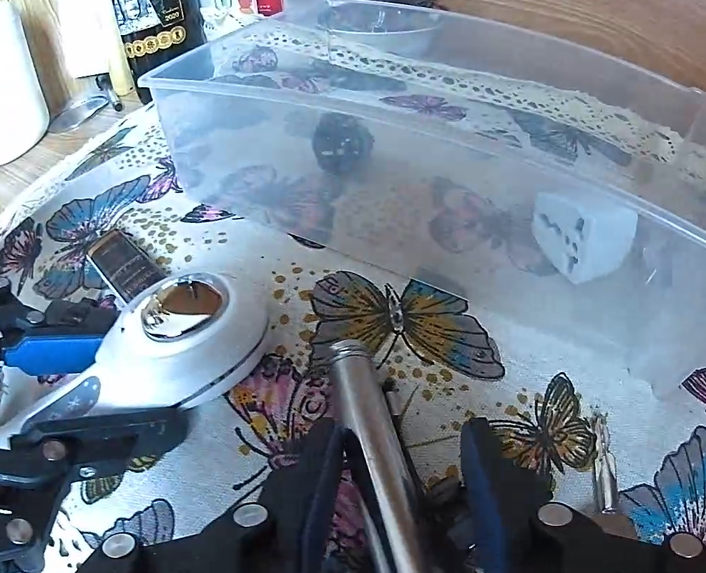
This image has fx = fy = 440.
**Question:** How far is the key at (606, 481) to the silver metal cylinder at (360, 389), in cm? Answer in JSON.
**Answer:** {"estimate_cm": 8.9}

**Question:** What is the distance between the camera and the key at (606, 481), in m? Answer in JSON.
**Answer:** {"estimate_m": 0.118}

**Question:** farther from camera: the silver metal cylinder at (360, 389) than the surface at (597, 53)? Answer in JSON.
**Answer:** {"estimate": false}

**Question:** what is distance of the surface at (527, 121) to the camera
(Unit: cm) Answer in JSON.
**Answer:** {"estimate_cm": 26.9}

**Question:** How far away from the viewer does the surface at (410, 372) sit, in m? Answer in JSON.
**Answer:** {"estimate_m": 0.150}

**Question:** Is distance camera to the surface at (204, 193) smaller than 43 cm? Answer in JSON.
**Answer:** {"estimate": true}

